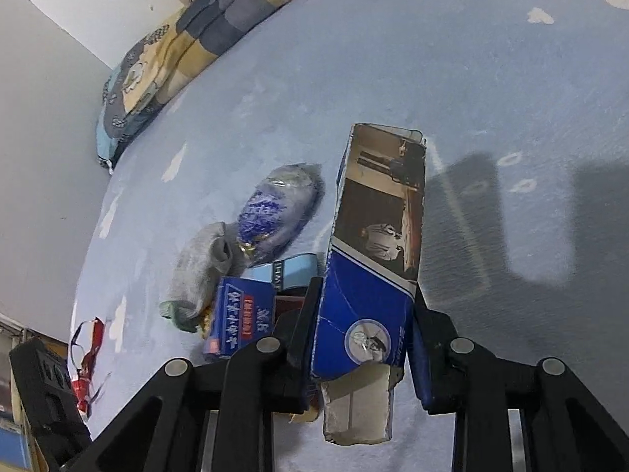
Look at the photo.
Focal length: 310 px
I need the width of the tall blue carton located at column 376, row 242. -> The estimated width of the tall blue carton located at column 376, row 242 is 2.9cm.
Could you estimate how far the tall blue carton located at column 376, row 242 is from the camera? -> The z-distance from the camera to the tall blue carton located at column 376, row 242 is 10.0cm.
